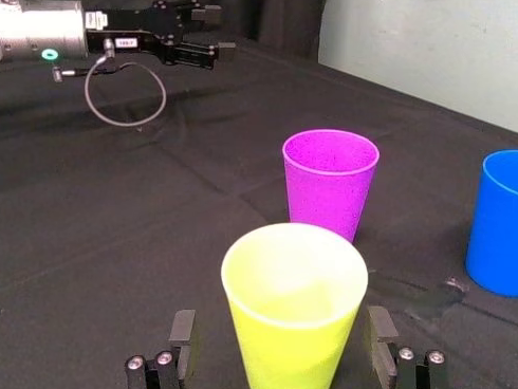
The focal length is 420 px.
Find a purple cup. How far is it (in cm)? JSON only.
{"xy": [331, 164], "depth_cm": 31.3}
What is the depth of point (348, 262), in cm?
19.6
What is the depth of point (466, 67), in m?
0.767
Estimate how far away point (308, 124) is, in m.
0.510
